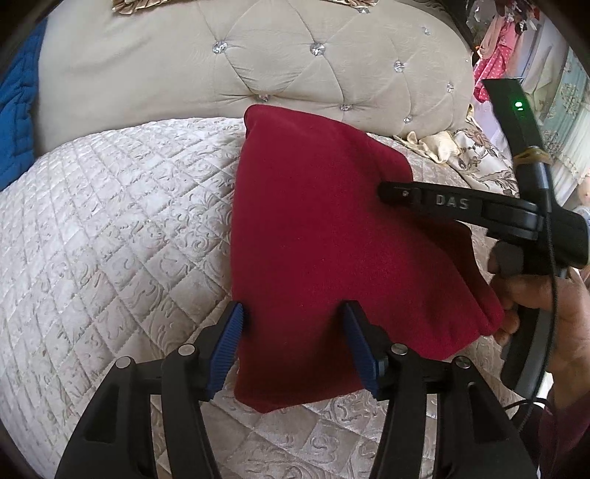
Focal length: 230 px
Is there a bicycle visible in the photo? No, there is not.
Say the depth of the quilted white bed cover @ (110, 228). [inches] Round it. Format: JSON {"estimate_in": 7}
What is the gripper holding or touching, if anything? A dark red piece of fabric.
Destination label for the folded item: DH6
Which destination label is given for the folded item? The destination label given for the folded item is DH6.
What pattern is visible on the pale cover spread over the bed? The cover has a quilted diamond pattern with swirling motifs.
